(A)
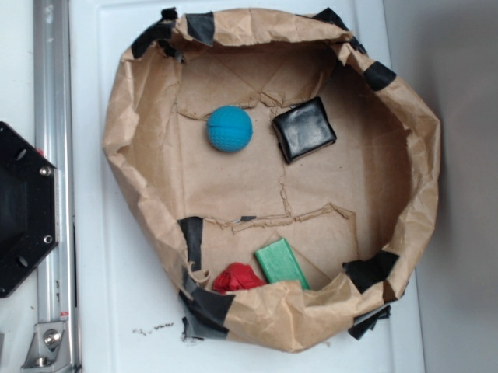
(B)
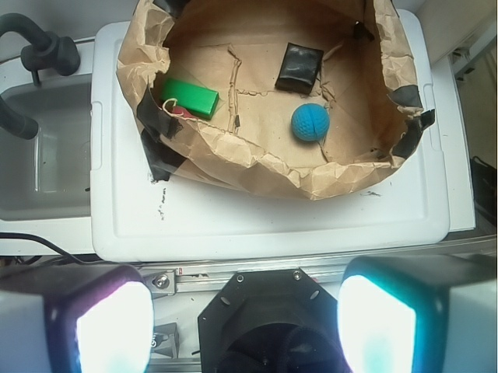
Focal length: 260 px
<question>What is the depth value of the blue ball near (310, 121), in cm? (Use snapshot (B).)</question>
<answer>26.4</answer>
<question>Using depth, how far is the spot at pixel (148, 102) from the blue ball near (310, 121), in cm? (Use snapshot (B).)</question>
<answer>16.4</answer>
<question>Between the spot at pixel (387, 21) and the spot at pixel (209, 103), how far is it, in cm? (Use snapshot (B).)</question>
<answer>18.0</answer>
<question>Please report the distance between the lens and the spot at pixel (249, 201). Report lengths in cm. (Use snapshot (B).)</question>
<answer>28.5</answer>
